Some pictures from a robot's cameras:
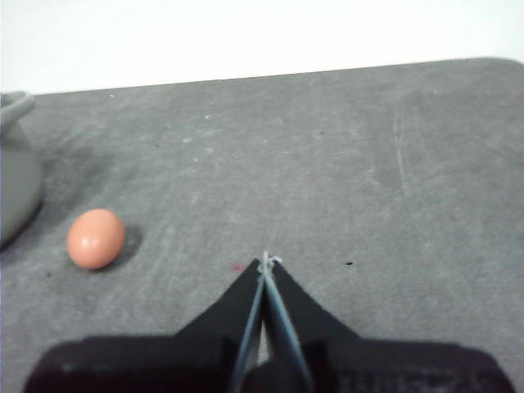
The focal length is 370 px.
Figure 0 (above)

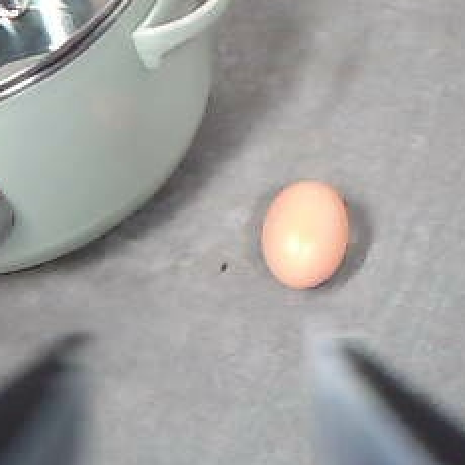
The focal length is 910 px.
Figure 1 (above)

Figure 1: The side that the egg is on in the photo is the right.
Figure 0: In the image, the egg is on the left.
